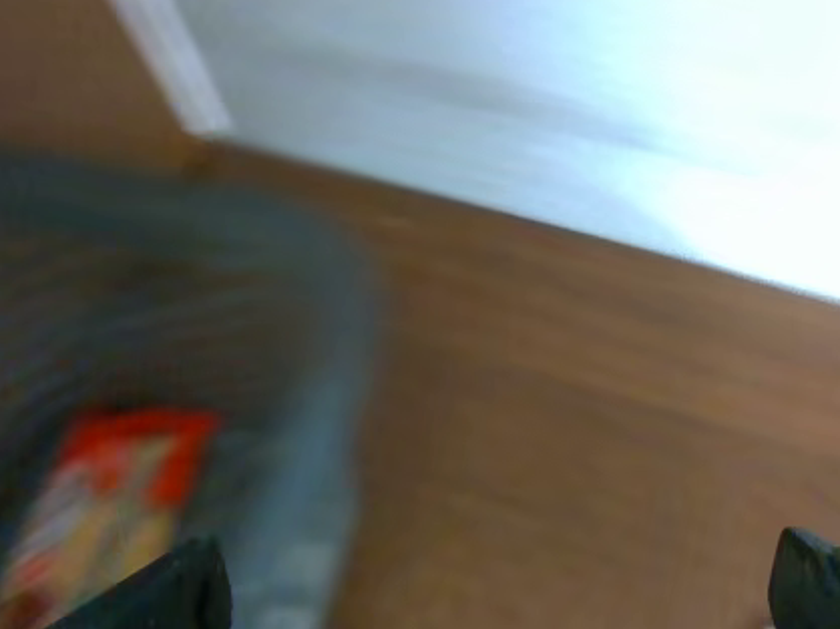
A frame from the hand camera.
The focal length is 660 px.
how much do we shift the wrist sideways to center the fingers on the gray slotted basket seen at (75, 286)
Give it in centimetres. Round it.

24 cm left.

Advance the TCP 19 cm along its approach direction: would it remain short of the gray slotted basket? Yes or no?

Yes.

